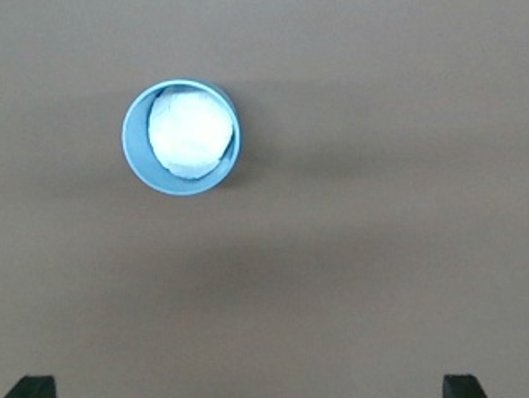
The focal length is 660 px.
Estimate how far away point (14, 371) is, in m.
0.58
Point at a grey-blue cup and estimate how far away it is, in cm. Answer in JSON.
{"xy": [140, 155], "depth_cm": 51.5}
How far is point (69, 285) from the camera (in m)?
0.57
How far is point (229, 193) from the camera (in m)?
0.56
